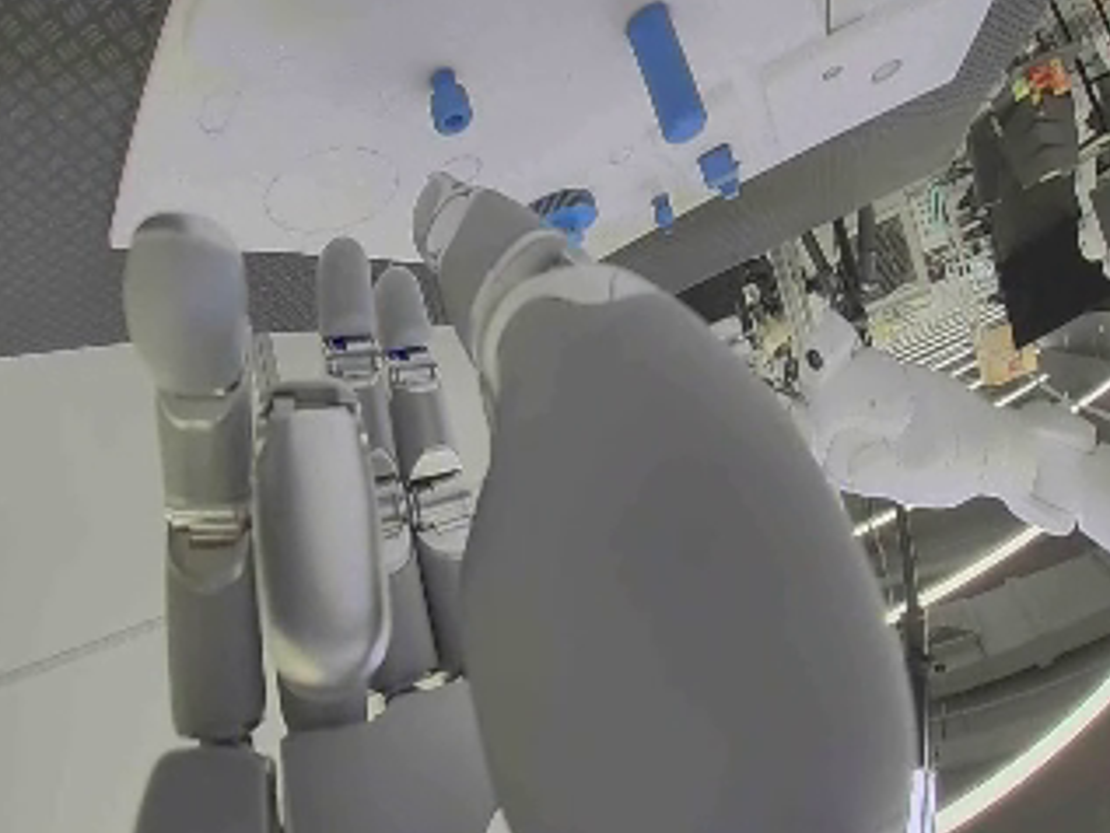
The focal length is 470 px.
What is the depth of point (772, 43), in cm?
18.2
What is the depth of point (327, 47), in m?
0.127
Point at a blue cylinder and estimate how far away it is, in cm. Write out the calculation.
Pixel: (653, 36)
Edges: (642, 7), (690, 139)
Span in the image = √((690 - 642)² + (139 - 7)²) = 140 px
Physical span ≈ 4.4 cm
Distance = focal length · physical span / span in the image = 470 · 4.4 / 140 = 14.8 cm
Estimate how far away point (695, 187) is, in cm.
34.4
